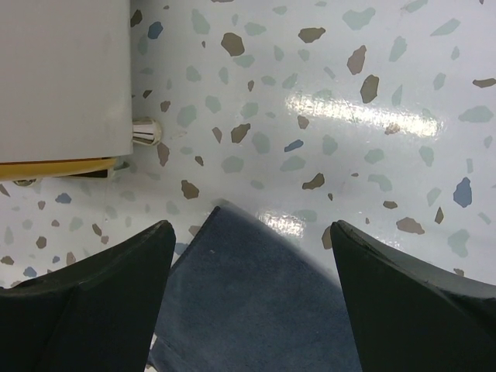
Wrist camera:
How far forward, along the gripper's axis, is the brass knob from the tips of the jaws?
a) 11.9 cm b) 6.9 cm
a
In the approach direction, what's the distance between the fingertips and the dark blue cloth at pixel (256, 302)?
1.3 cm.
Work out how far left or right the dark blue cloth is from the claw.
Right by 0.3 cm.
Tell me whether the brass knob sits left of the fingers.
a) No b) Yes
b
